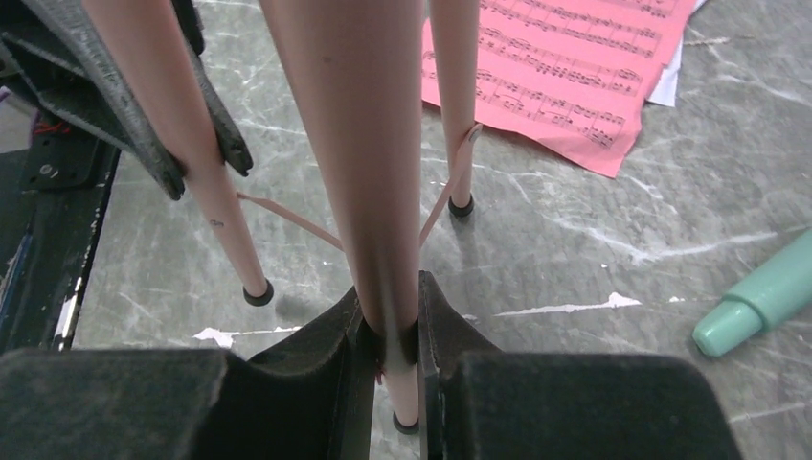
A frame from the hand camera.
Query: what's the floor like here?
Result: grey, marble-look with white veins
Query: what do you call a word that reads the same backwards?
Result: It's called a palindrome.
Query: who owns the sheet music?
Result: can't tell from the photo
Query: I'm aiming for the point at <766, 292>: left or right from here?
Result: Right.
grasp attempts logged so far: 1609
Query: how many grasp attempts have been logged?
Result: 1609 grasp attempts
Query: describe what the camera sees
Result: A pinkish three-legged stand is between black gripper jaws over a grey veined floor, with pink sheet music, a green cylindrical object and some black equipment around it.
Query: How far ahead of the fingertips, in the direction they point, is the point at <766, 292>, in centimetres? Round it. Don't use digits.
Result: Five centimetres.
